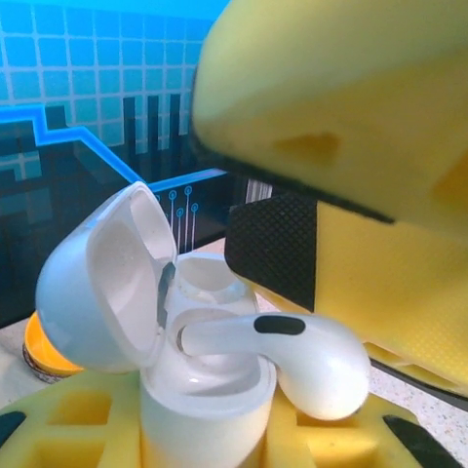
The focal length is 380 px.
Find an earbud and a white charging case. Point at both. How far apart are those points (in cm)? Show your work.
Earbud: at (321, 360), depth ≈ 5.8 cm
White charging case: at (117, 292), depth ≈ 6.2 cm
Gap in the image plane ≈ 3.3 cm
Depth gap = 6.2 - 5.8 = 0.4 cm
Distance = sqrt(gap in the image plane^2 + depth gap^2) = sqrt(3.3^2 + 0.4^2) = 3.3 cm
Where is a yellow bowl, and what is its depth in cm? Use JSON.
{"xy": [39, 348], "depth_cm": 42.3}
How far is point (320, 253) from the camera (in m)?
0.081
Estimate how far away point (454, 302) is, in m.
0.072
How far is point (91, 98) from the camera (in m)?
0.503
